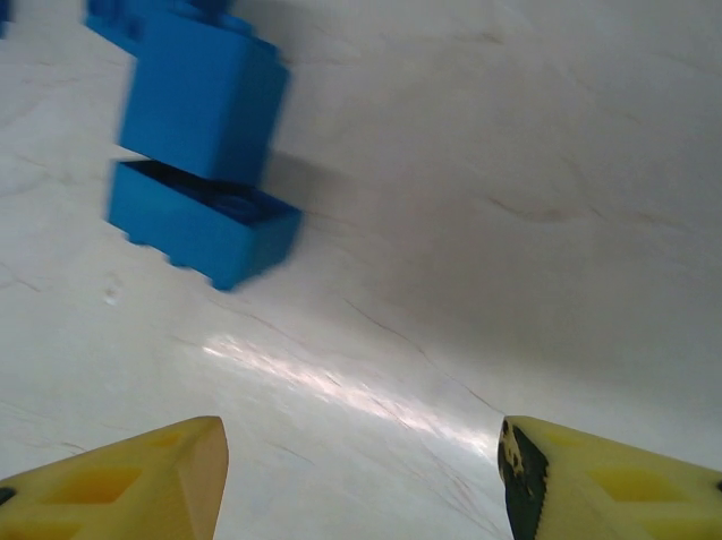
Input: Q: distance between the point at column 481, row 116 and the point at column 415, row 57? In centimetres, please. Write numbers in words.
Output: three centimetres
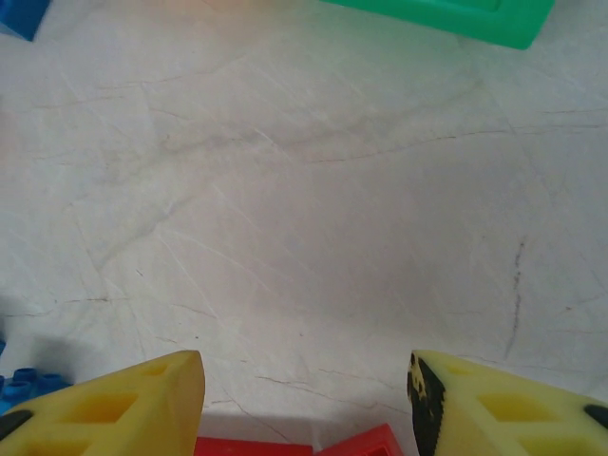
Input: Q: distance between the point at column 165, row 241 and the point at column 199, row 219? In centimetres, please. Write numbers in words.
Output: two centimetres
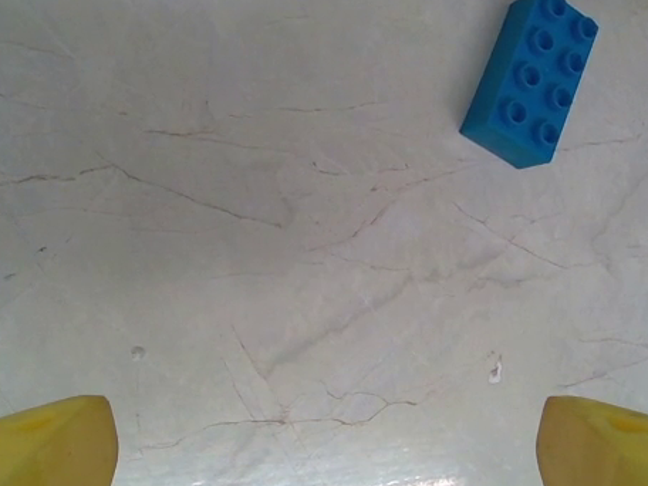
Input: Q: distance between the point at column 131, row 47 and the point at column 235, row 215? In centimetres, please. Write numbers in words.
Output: six centimetres
